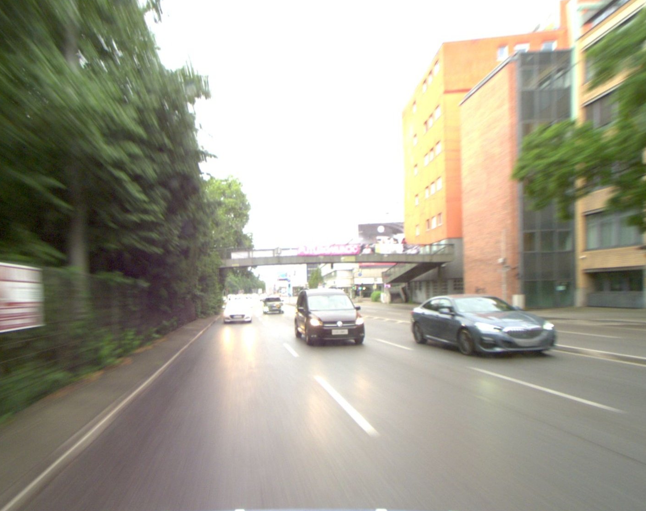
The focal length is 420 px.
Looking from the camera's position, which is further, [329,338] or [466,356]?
[329,338]

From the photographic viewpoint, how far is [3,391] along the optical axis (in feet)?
15.4

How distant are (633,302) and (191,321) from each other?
29032mm

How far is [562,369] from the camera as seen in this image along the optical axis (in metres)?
9.25

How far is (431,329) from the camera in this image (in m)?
12.2

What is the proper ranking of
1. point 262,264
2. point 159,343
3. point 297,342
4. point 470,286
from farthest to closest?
point 470,286, point 262,264, point 297,342, point 159,343

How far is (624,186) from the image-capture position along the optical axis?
77.5ft

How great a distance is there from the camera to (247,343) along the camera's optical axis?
1478cm

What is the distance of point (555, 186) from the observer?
2505cm

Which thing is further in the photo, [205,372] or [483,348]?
[483,348]

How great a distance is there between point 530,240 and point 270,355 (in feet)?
109

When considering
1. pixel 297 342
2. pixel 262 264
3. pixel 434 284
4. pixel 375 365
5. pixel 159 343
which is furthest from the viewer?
pixel 434 284

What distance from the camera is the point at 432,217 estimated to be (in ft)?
177

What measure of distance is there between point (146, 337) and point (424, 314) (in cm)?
820

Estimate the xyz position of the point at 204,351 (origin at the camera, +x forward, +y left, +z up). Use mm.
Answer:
(12481, 3804, -2999)

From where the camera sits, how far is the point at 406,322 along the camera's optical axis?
13898mm

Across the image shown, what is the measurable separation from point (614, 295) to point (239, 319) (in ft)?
86.4

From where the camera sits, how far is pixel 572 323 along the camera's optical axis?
22.4 metres

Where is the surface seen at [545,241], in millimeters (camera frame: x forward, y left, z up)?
(38936, -17401, 842)

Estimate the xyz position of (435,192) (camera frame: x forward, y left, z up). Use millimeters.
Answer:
(53651, -12206, 7032)

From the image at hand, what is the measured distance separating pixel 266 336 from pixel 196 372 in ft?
26.2

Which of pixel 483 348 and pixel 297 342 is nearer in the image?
pixel 483 348

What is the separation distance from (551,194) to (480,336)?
1482 cm
